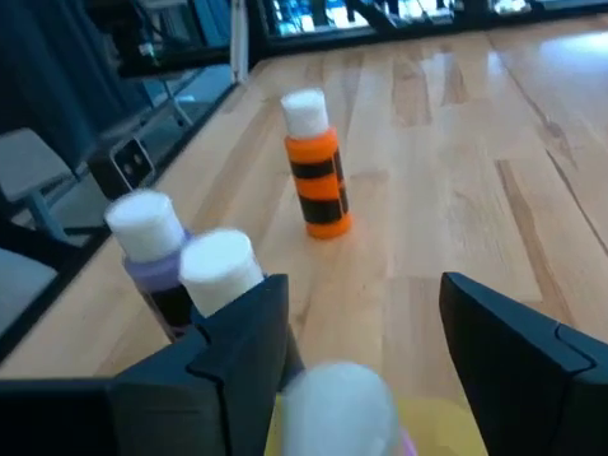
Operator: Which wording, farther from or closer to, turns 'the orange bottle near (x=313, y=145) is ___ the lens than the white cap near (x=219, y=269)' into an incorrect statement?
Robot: Closer to.
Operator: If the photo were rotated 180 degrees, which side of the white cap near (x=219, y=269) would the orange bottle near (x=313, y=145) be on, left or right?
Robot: Left.
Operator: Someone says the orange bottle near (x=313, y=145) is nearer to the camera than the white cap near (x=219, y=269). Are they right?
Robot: No.
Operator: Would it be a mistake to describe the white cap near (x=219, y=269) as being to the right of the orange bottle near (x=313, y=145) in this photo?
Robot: Yes.
